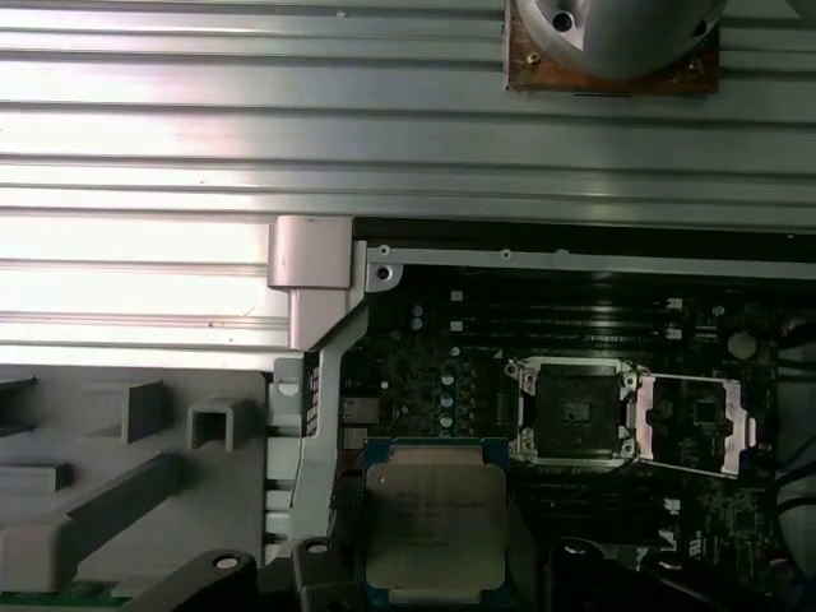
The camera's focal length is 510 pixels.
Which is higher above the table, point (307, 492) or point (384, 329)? Point (307, 492)
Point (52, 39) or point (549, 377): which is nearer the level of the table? Point (52, 39)
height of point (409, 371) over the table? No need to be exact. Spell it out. Two centimetres
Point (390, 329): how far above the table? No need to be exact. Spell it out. Two centimetres
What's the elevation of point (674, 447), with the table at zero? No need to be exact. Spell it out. Two centimetres
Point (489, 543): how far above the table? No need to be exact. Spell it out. Twenty-two centimetres
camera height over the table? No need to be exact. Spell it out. Thirty-eight centimetres
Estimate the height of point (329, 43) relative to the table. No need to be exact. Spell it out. Zero centimetres
